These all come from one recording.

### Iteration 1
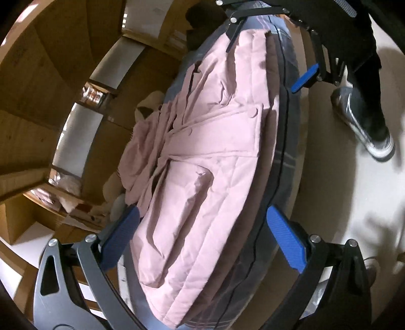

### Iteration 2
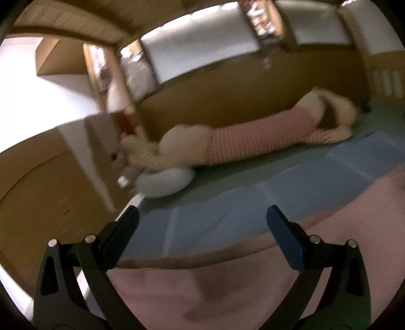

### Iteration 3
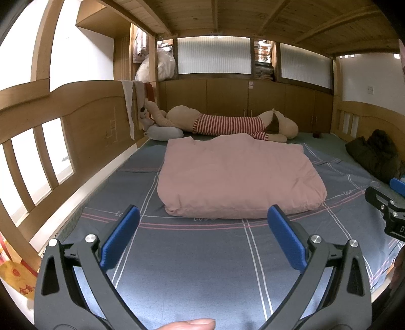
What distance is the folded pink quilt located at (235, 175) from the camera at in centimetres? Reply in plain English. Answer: 42.2 centimeters or so.
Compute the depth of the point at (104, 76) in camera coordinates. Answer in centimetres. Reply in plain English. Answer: It's roughly 195.4 centimeters from the lens.
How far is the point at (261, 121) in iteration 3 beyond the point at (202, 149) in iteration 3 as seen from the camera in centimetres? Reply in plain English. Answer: My estimate is 55.3 centimeters.
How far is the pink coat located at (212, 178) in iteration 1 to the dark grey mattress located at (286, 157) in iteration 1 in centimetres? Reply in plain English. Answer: 10.7 centimeters
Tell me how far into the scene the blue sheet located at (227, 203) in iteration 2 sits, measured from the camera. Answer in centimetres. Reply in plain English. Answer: 46.0 centimeters from the camera.
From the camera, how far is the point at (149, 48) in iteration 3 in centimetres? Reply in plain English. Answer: The camera is 110.4 centimeters from the point at (149, 48) in iteration 3.
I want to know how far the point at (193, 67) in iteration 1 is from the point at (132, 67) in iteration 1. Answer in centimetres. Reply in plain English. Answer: My estimate is 154.9 centimeters.
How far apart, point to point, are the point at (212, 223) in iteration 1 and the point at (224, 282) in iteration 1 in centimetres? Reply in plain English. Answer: Around 10.0 centimeters, point to point.
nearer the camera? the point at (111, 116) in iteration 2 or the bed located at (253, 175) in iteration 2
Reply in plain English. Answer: The bed located at (253, 175) in iteration 2, I think.
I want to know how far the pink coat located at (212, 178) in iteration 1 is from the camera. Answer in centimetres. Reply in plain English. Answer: Somewhere near 20.0 centimeters.
